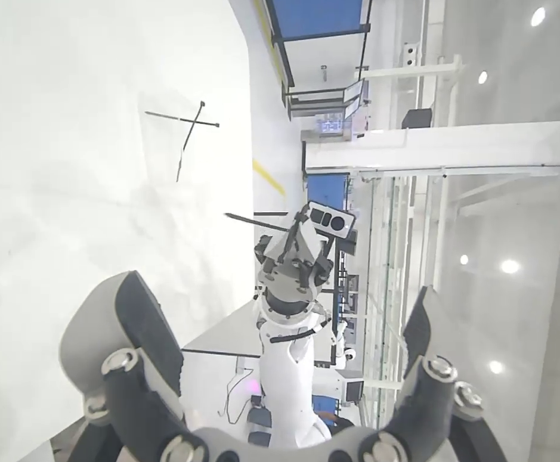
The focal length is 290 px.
(1) What is the depth value of pixel column 469, row 154, in m? Number only.
Solution: 3.22
(2) If you stretched a string from pixel column 462, row 32 straight to pixel column 444, row 279, how long would it be, in m? Number only.
Solution: 3.86
(3) How far into the scene is pixel column 444, row 279, counting from the camera, in m? Number only.
Solution: 4.64
(4) Which is the more distant of pixel column 462, row 32 and pixel column 51, row 380?
Solution: pixel column 462, row 32
(5) is pixel column 430, row 205 more distant from the lens than pixel column 472, row 135
Solution: Yes.
(6) For this image, determine the depth of pixel column 70, row 38. Measure in m. Number only.
Solution: 0.23
(7) What's the spatial distance between pixel column 430, row 205 and pixel column 70, row 38, in m? Number only.
Solution: 5.29
(8) Say how far pixel column 469, row 154 is from pixel column 51, row 380. Measure in m. Number only.
Solution: 3.96
